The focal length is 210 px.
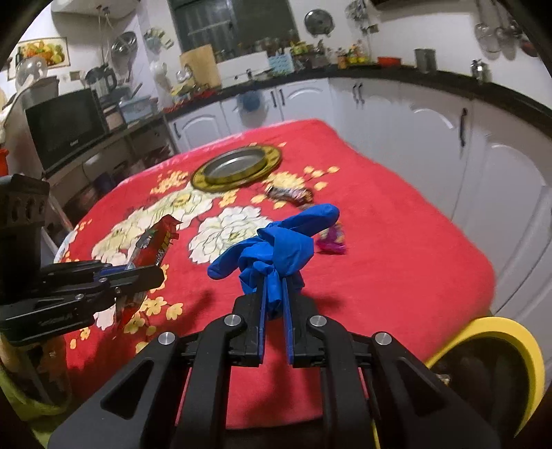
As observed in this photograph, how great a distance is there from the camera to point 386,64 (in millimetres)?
719

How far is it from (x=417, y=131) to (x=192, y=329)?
0.949m

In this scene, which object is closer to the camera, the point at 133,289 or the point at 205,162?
the point at 133,289

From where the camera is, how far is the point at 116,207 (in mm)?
463

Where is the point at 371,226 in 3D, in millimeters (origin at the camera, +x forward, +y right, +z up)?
(229, 113, 0)

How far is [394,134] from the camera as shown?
83.4 centimetres

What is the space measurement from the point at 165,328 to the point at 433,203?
0.956 m

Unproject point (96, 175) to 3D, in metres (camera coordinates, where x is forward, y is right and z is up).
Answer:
(0.919, -1.086, 0.308)

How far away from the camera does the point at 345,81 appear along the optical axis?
1.070m

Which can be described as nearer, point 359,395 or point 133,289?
point 359,395

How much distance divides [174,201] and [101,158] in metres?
1.215

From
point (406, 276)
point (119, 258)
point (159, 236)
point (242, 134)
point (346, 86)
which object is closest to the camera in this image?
point (159, 236)

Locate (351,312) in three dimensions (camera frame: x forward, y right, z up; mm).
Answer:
(162, 65, -73)

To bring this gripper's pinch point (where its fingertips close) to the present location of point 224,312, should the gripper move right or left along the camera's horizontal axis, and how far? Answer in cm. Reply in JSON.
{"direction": "left", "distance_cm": 5.0}

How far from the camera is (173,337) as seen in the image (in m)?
0.065

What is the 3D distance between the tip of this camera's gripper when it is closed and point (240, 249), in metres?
0.033

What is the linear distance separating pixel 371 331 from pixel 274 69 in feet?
6.950

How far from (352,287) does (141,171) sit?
124.5 cm

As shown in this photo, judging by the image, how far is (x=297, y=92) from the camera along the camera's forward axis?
1.324m

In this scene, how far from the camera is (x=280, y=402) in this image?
12.0 cm

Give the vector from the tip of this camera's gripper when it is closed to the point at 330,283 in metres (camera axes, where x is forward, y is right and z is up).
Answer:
(0.060, 0.051, -0.017)

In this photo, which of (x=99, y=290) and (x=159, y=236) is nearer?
(x=99, y=290)

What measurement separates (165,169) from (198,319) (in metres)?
0.508

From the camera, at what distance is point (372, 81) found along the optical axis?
31.74 inches

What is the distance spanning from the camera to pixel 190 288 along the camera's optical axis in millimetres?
217

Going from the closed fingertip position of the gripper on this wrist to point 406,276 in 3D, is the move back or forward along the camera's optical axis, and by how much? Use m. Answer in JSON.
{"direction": "forward", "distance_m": 0.040}

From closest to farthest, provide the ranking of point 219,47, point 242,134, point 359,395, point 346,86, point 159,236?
point 359,395
point 159,236
point 242,134
point 346,86
point 219,47
